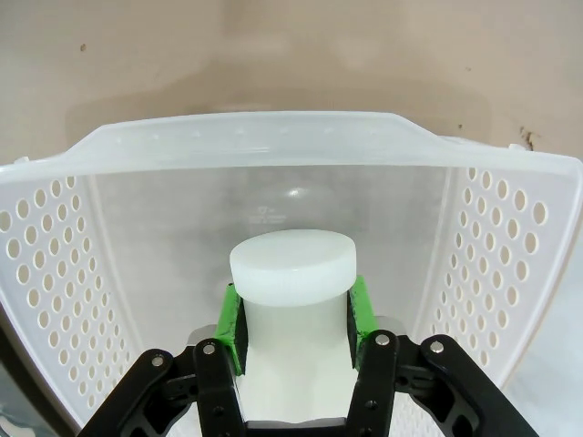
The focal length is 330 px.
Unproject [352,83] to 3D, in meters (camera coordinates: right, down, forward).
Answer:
(0.026, -0.062, 0.131)

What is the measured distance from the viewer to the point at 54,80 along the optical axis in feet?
0.40

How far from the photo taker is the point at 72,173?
74 millimetres

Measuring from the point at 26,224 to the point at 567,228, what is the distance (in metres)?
0.20

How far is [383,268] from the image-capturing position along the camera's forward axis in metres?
0.17

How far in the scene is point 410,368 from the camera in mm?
94

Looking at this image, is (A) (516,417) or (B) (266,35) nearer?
(A) (516,417)

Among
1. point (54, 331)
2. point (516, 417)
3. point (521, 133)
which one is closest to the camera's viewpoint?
point (516, 417)

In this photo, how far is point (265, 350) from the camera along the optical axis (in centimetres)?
12.8

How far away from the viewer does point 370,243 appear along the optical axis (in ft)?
0.54

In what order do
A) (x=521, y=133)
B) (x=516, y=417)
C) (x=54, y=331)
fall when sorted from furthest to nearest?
(x=521, y=133) > (x=54, y=331) > (x=516, y=417)

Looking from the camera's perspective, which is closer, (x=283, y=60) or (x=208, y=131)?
(x=208, y=131)

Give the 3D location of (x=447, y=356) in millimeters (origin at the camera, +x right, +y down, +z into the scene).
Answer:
(48, 40, 90)

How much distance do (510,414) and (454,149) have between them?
0.07 metres

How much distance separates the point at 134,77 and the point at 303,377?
15.0 centimetres

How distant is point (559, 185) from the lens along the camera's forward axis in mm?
81

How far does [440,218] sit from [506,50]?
0.10 meters

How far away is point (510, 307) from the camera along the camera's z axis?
11.0 centimetres

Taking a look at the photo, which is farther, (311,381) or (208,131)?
(311,381)

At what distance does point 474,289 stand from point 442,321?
0.136 ft

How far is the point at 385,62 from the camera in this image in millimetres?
127

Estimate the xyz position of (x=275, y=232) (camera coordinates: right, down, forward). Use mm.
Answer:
(-7, 3, 149)

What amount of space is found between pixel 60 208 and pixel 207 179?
73 mm
